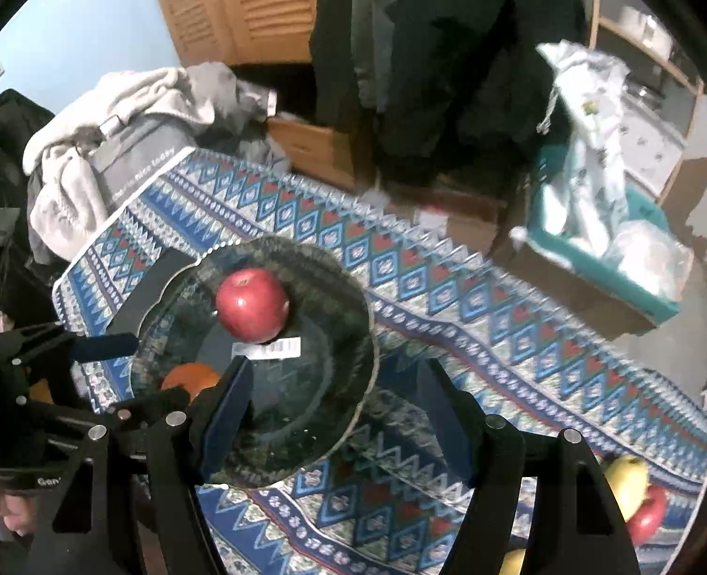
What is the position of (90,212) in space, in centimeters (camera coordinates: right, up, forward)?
(-46.7, 13.8, 34.5)

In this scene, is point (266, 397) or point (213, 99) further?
point (213, 99)

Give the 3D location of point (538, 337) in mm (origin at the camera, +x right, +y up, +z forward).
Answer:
(182, -48, 240)

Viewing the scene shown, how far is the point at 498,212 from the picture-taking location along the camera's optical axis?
607mm

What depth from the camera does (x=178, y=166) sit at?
1.399 ft

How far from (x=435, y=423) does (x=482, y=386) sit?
0.530ft

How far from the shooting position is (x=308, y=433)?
0.683ft

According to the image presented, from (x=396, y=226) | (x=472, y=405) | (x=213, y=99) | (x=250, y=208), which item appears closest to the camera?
(x=472, y=405)

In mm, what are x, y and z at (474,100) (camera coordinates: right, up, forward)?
(227, 339, 418)

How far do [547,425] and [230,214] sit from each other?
0.46 m

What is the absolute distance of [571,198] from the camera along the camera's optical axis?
0.36 meters

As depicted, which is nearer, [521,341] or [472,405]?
[472,405]

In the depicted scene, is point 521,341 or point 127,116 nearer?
point 521,341

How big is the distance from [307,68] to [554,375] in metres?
0.98

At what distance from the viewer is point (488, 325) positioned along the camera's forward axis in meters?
0.24

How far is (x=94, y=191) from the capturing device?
33.9 centimetres

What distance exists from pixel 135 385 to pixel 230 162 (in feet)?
1.16

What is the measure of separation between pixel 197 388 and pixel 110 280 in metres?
0.29

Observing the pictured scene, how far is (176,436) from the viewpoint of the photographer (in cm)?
6.4

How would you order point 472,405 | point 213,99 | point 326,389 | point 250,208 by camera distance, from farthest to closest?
1. point 213,99
2. point 250,208
3. point 326,389
4. point 472,405

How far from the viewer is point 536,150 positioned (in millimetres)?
408

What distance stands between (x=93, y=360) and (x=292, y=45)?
0.74 m

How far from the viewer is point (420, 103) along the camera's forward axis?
390 millimetres
